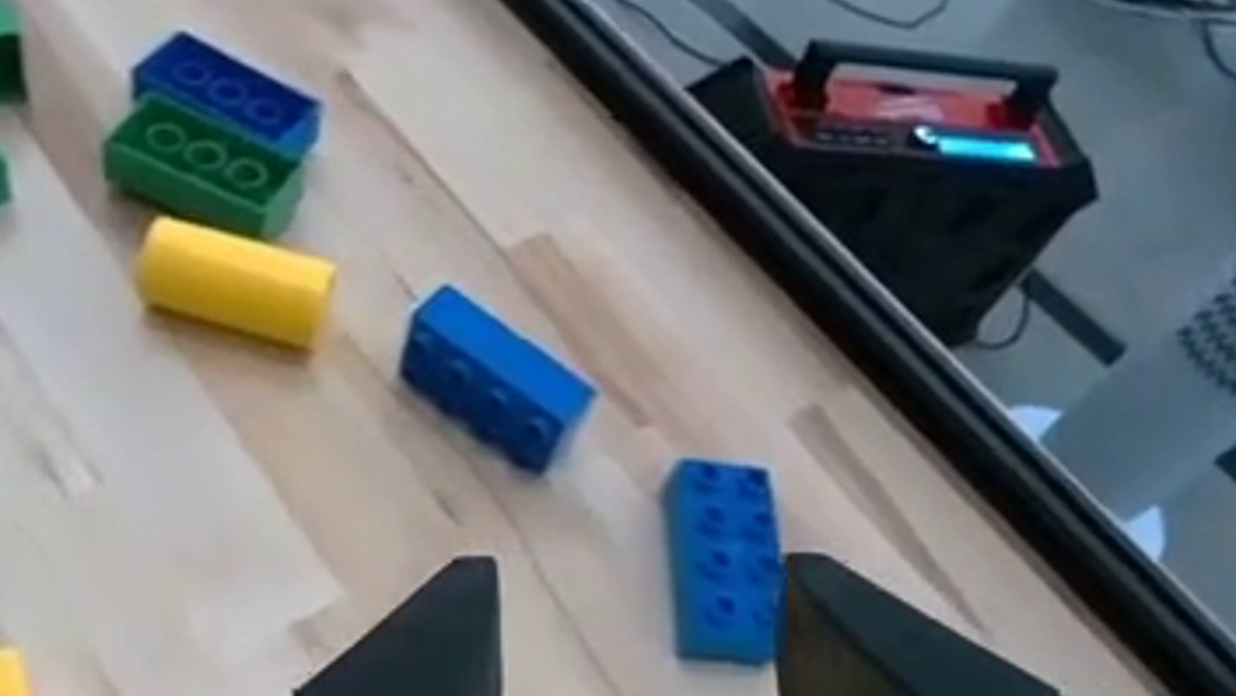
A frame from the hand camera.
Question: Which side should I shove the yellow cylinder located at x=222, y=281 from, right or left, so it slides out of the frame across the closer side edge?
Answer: right

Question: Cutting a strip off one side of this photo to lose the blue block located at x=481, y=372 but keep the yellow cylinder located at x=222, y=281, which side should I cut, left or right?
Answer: right

